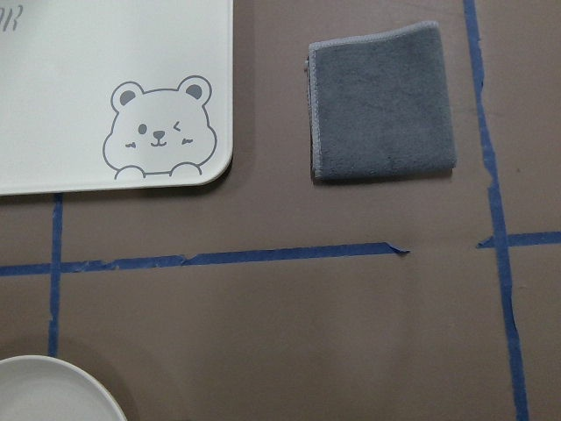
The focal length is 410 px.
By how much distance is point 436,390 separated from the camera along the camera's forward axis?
1.049 feet

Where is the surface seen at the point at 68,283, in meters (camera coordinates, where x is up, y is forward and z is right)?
(-0.069, 0.377, -0.198)

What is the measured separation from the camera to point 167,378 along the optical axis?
0.350 metres

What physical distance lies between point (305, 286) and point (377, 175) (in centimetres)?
11.2

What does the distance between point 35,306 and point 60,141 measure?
0.160 metres

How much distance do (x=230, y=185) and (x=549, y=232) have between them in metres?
0.270

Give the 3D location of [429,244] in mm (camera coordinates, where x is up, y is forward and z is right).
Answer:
(-29, 338, 124)

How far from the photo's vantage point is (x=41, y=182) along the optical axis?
1.294 feet

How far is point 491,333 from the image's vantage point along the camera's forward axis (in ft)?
1.052

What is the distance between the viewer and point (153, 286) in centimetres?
36.5

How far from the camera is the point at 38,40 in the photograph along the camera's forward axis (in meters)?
0.424

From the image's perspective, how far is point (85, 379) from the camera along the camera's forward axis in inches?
13.23

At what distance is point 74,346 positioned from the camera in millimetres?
366

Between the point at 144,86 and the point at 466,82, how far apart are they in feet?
0.985

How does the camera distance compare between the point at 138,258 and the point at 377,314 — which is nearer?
the point at 377,314

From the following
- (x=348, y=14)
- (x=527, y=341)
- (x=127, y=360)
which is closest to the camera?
(x=527, y=341)

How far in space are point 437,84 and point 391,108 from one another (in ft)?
0.139

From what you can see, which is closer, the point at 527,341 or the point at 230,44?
the point at 527,341

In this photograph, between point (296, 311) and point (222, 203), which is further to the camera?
point (222, 203)

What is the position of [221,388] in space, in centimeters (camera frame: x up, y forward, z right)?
(-15.1, 34.3, -5.1)

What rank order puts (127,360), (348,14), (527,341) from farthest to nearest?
(348,14) → (127,360) → (527,341)

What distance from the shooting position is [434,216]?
0.341m

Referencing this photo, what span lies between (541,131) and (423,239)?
5.29 inches
